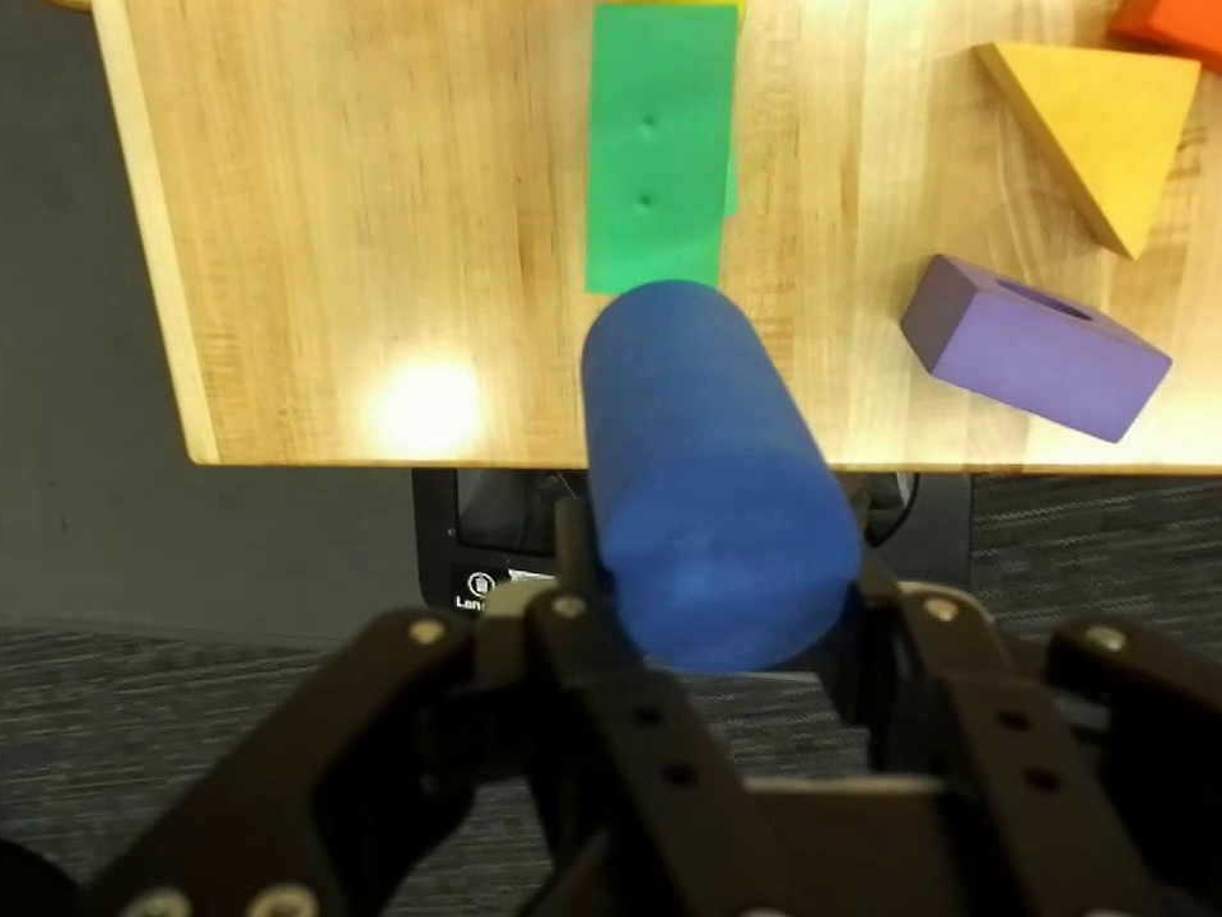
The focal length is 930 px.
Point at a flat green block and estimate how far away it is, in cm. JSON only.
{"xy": [662, 147], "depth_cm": 24.7}
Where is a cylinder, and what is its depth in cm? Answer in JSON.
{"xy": [709, 484], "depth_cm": 13.8}
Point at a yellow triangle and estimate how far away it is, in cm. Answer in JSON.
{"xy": [1104, 127], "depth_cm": 35.1}
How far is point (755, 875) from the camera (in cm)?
7.2
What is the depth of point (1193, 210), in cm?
38.9
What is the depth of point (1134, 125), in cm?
34.9
